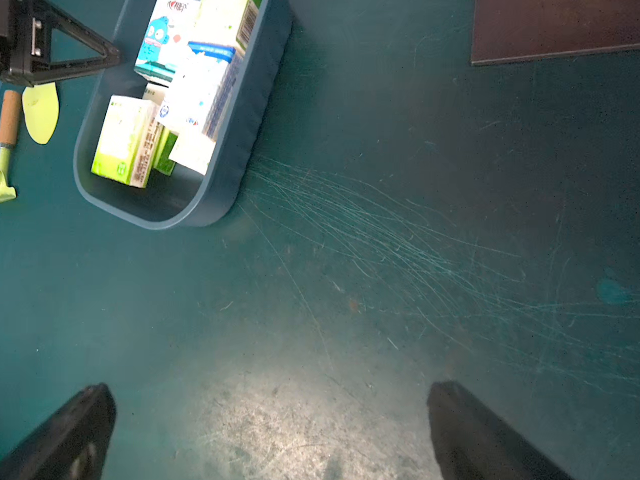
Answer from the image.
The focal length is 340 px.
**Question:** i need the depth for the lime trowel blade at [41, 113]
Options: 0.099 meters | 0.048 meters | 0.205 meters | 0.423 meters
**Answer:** 0.423 meters

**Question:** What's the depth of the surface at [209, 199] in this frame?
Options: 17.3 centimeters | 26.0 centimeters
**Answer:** 26.0 centimeters

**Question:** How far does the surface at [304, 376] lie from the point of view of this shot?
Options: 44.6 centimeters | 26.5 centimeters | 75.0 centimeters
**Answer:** 26.5 centimeters

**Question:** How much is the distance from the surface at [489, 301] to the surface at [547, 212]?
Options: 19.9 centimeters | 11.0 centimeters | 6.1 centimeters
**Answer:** 6.1 centimeters

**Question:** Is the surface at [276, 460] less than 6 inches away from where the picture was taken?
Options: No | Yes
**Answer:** No

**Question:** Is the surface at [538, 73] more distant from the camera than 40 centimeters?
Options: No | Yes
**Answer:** No

